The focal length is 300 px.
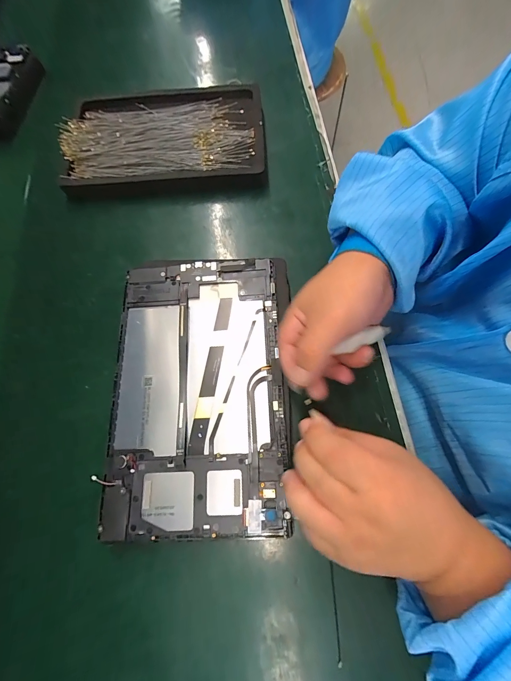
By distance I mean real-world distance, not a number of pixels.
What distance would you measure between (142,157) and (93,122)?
9.7cm

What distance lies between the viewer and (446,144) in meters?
0.23

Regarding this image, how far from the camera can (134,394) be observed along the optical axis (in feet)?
0.87

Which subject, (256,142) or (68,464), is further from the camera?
(256,142)

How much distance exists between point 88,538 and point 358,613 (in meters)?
0.22

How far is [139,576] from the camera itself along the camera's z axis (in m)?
0.24

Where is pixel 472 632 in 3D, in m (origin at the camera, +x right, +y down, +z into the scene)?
(0.107, 0.144, 0.147)

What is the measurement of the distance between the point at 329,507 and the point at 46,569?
0.25 m

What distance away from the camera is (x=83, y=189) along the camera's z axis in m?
0.35

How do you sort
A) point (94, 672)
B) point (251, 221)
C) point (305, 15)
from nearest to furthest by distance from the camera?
point (94, 672)
point (251, 221)
point (305, 15)

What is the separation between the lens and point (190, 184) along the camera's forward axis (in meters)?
0.35

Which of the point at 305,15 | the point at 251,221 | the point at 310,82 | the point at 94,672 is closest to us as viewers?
the point at 94,672

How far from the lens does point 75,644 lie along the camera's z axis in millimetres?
231

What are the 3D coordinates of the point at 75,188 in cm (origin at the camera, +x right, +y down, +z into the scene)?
(-21.3, -18.0, 35.2)

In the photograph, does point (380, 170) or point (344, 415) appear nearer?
point (380, 170)

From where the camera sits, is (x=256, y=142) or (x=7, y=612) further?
(x=256, y=142)

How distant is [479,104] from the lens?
0.21 metres

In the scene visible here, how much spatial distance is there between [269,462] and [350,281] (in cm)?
15.2

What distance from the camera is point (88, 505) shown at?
0.836 ft

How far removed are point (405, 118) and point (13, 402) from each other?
2.50 metres

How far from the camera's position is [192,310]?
289 mm

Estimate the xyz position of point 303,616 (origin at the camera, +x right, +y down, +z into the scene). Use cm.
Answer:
(3.6, 20.9, 22.5)

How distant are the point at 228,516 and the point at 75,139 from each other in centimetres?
46.3
